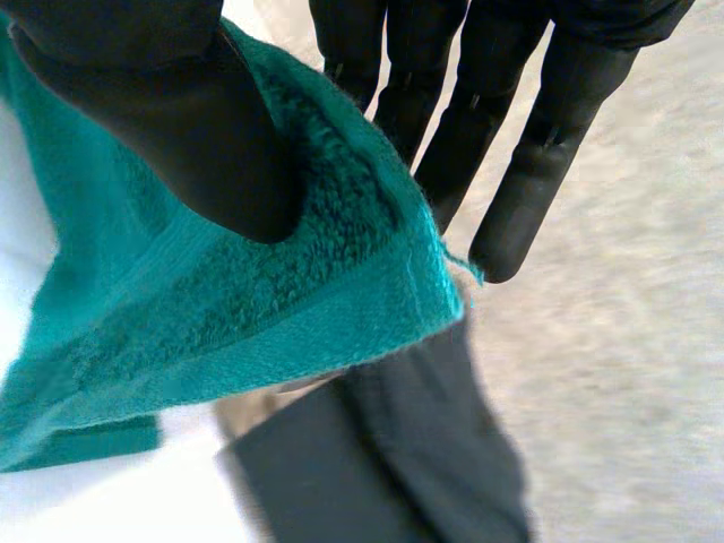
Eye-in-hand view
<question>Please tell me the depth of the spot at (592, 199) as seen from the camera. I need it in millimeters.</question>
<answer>595 mm</answer>
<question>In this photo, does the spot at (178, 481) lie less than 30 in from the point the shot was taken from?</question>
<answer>Yes</answer>
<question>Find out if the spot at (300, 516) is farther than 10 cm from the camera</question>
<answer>Yes</answer>
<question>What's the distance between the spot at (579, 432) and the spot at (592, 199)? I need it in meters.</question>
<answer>0.348 m</answer>
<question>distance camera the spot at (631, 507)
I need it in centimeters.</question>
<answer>65.4 cm</answer>
